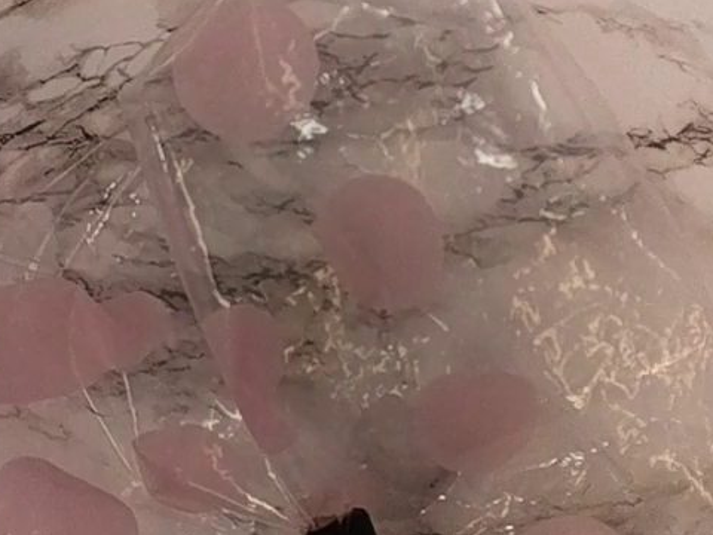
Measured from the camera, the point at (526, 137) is 13.5 centimetres away.
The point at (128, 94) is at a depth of 14.8 centimetres.
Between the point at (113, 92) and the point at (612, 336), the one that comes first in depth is the point at (612, 336).
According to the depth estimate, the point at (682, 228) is 12.7 centimetres from the camera.
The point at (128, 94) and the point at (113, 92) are 0.6 centimetres apart.
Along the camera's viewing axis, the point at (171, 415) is 12.8 centimetres out.
